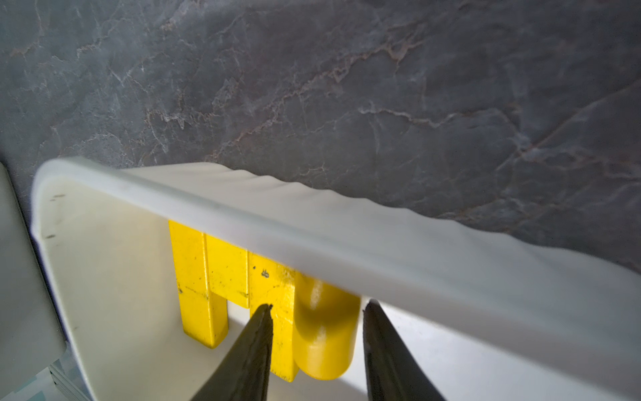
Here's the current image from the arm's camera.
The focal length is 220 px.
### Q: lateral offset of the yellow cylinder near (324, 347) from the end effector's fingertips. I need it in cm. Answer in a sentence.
Relative to the jaws, the side-to-side position of the yellow cylinder is 0.3 cm right.

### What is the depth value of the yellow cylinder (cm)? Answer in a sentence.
Along the camera's viewing axis, the yellow cylinder is 8.8 cm out.

